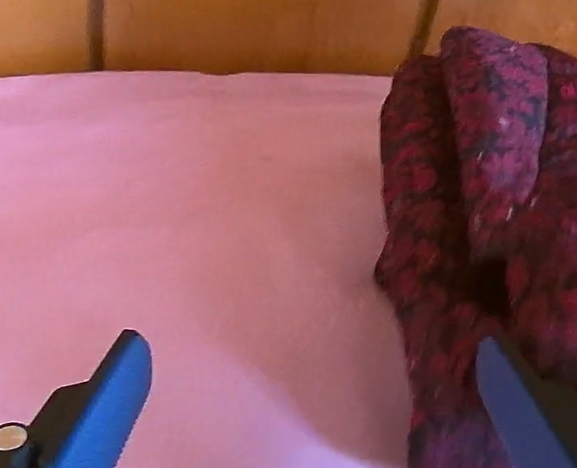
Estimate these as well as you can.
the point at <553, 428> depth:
0.074 meters
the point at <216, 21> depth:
0.502 meters
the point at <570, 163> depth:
0.191 meters
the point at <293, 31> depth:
0.534 meters
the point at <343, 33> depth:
0.551 meters
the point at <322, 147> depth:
0.369 meters
